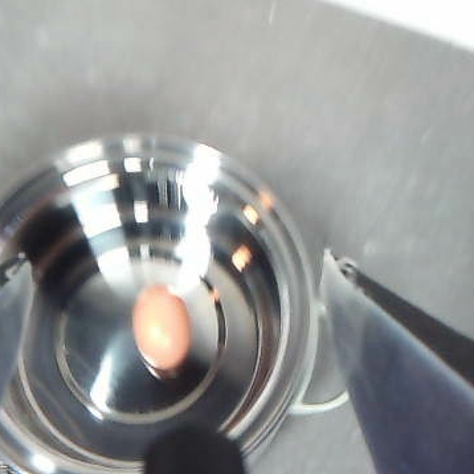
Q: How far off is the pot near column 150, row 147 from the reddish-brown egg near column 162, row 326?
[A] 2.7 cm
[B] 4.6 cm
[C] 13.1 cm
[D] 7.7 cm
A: C
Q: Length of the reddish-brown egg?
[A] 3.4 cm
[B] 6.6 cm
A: B
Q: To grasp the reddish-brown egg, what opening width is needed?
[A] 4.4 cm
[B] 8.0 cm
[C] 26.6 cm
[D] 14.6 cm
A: A
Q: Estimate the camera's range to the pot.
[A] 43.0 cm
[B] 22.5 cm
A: A
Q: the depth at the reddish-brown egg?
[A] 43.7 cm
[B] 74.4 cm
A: A
